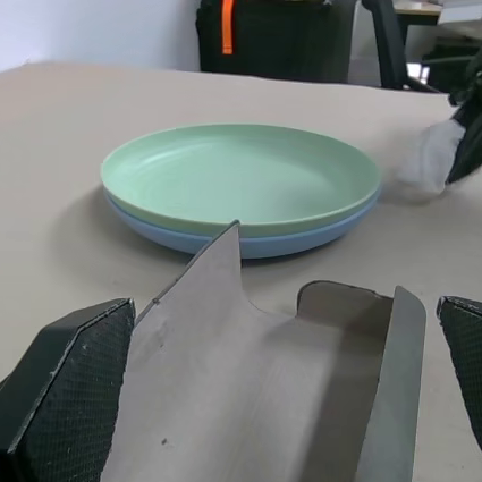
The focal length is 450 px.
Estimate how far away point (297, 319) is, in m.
0.224
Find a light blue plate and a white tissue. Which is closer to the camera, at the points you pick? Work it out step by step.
Light blue plate: at (264, 246), depth ≈ 25.1 cm
White tissue: at (425, 167), depth ≈ 31.8 cm
Comparison: 25.1 < 31.8
Closer to the camera: light blue plate
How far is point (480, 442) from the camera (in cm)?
8.3
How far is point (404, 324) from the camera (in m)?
0.177
